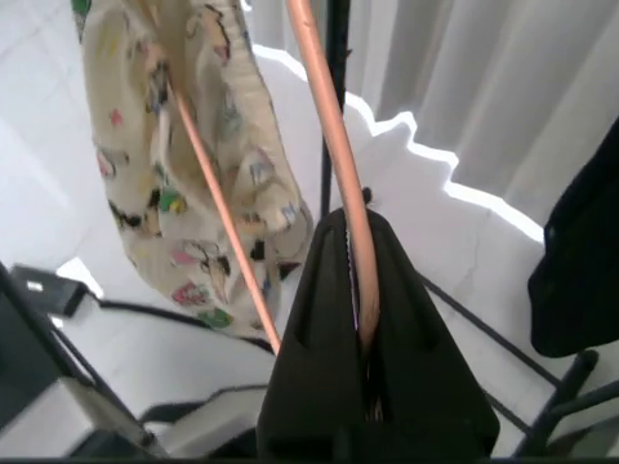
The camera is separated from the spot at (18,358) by 33.8 cm.
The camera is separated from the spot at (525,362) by 101.9 cm.
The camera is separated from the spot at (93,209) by 123.7 cm.
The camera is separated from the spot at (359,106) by 145.6 cm.
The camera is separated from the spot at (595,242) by 55.9 cm.
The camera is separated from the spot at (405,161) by 134.2 cm.
